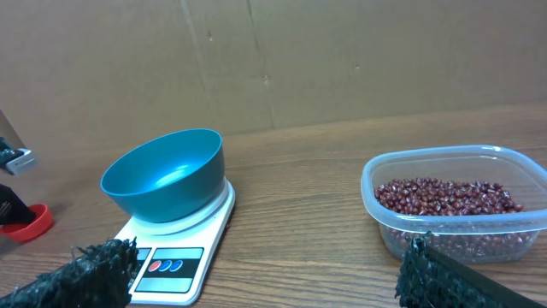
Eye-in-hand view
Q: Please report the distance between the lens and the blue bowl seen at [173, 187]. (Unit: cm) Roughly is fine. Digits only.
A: 32
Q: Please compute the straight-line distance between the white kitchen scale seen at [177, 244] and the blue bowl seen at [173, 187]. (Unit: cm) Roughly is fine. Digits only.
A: 8
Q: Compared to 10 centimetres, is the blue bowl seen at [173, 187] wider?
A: Yes.
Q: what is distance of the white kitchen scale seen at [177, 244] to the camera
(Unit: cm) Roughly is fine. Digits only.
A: 34
